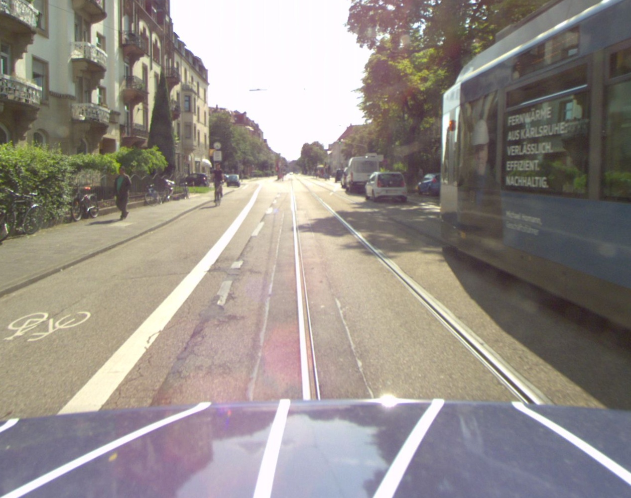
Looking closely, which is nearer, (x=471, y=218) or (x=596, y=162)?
(x=596, y=162)

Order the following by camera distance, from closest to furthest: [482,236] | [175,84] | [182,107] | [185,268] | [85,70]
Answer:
[482,236]
[185,268]
[85,70]
[175,84]
[182,107]

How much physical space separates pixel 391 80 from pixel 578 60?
26.5 metres

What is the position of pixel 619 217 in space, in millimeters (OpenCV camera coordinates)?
(2317, -271, 3666)

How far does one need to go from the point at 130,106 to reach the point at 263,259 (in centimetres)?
3057

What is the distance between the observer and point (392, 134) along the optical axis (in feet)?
145

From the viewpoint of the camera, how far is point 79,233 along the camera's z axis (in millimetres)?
11761

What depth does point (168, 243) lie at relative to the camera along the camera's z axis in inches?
427

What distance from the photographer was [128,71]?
33.1 metres

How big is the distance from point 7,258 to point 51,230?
3.18 meters

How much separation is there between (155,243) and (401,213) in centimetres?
947

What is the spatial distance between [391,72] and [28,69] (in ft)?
68.3

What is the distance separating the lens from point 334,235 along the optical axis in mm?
11494

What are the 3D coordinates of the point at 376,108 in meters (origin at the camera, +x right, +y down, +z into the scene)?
(5.69, -13.50, 42.26)

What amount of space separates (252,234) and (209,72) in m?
61.4

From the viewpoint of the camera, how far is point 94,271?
7989mm

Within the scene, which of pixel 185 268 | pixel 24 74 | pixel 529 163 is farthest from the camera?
pixel 24 74

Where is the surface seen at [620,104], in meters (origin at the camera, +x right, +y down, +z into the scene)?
(2.34, -1.13, 3.53)

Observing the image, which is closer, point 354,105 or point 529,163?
point 529,163

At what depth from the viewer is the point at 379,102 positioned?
122ft

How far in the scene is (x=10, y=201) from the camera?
10133 millimetres

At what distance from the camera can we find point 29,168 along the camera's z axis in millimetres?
10285

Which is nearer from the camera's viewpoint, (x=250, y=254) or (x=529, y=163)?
(x=529, y=163)
